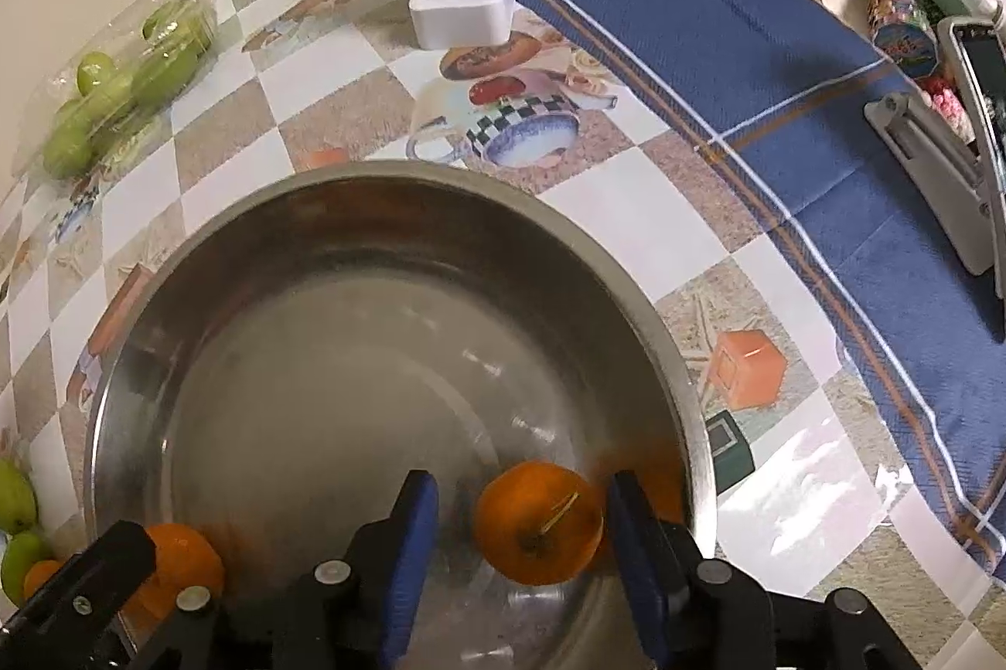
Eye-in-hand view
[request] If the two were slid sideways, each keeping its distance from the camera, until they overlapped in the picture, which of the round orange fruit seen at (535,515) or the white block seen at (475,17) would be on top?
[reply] the round orange fruit
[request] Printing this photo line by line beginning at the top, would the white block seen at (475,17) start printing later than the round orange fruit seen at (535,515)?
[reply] no
